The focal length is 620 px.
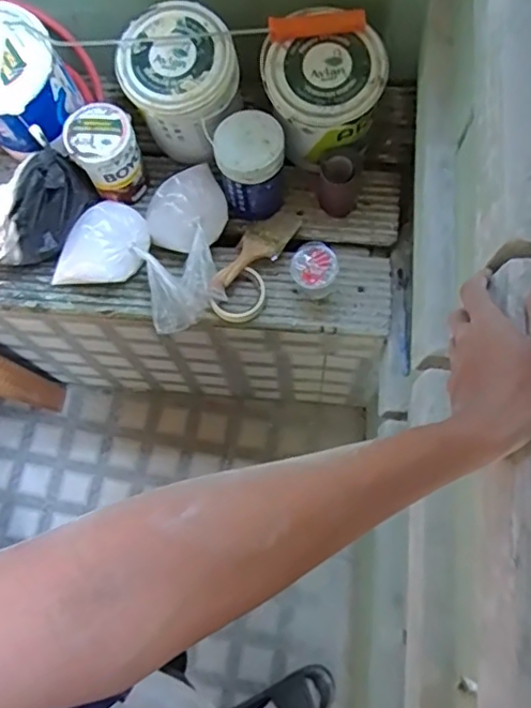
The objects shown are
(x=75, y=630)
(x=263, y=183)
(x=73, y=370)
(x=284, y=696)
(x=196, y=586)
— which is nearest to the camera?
(x=75, y=630)

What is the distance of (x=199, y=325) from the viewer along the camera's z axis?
1059 mm

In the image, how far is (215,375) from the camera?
4.629ft

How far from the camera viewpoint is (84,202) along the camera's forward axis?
3.469ft

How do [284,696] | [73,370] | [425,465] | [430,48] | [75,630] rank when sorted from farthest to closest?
1. [73,370]
2. [284,696]
3. [430,48]
4. [425,465]
5. [75,630]

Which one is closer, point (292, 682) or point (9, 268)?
point (9, 268)

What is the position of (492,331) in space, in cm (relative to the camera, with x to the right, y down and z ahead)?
(16.1, -1.6, 43.9)

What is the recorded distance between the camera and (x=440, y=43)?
87.1 centimetres

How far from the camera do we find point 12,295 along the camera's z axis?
1.078 metres

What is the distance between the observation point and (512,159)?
496 mm

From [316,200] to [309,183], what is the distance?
0.034 meters

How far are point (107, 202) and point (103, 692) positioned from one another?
0.905 m

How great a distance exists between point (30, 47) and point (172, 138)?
25.4 centimetres

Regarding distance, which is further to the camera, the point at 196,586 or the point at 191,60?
the point at 191,60

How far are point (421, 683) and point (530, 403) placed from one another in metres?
0.395

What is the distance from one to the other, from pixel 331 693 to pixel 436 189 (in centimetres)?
111.7

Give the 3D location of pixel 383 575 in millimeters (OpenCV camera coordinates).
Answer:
(185, 346, 968)

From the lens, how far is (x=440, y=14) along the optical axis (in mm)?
879

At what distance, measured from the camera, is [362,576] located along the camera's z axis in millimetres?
1417

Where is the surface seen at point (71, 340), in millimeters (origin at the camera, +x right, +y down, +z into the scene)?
(-381, -27, 1216)

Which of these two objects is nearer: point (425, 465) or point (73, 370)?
point (425, 465)

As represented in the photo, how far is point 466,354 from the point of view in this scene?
455mm

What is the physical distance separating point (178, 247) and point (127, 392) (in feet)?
2.106
